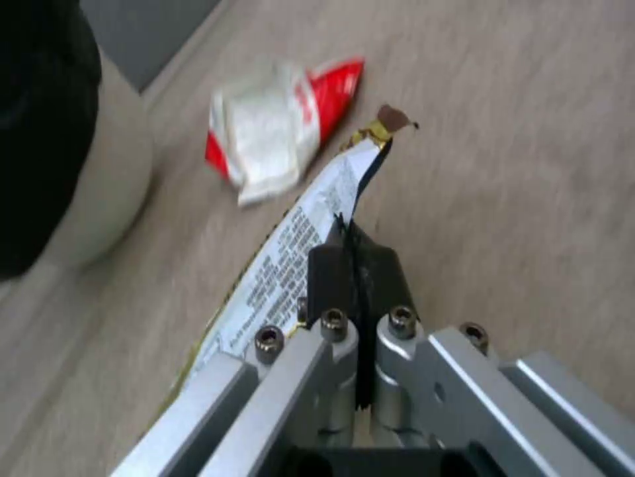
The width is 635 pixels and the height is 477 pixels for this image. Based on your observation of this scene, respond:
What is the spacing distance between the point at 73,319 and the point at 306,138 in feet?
1.073

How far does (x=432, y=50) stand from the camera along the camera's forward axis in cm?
27.0

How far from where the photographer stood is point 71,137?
0.281 m

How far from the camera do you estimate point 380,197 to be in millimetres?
221

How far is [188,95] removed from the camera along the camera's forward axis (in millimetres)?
564

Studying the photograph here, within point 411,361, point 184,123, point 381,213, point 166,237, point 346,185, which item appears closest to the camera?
point 411,361

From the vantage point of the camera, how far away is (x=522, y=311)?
0.474 ft

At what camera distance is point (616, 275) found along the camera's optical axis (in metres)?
0.134

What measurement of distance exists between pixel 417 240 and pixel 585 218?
0.078 metres

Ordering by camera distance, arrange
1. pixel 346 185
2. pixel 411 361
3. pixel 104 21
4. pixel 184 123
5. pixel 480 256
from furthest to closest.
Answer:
1. pixel 104 21
2. pixel 184 123
3. pixel 480 256
4. pixel 346 185
5. pixel 411 361

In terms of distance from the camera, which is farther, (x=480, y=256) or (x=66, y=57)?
(x=66, y=57)

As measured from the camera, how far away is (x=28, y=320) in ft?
1.461

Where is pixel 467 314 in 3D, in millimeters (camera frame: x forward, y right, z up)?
(156, 73, -27)

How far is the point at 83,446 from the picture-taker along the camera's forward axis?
0.856 feet

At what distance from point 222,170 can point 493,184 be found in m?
0.229

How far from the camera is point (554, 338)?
0.134m

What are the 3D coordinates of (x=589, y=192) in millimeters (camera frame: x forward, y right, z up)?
(155, 132, 17)

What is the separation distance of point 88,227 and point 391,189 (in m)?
0.339

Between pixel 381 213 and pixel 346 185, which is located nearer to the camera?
pixel 346 185

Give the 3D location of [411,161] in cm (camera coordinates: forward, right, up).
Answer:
(22.3, 6.5, 4.1)

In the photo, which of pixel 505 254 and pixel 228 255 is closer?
pixel 505 254

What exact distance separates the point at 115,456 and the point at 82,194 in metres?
0.207

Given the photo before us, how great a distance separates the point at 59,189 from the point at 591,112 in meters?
0.396
